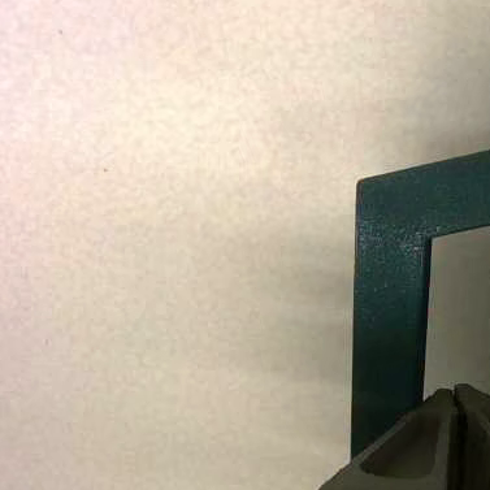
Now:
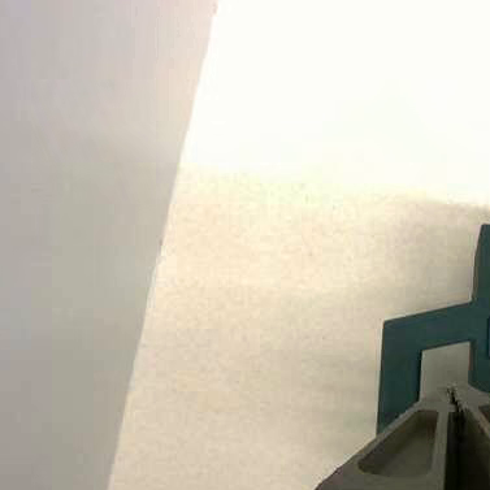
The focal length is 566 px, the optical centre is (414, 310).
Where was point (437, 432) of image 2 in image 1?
on the gripper
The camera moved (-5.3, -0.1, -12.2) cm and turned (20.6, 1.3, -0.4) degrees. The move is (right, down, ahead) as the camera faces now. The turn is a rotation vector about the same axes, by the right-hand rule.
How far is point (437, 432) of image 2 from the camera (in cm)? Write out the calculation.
Match in image 1: it moves with the camera, so can't triangulate
Estimated depth ≈ 10.7 cm
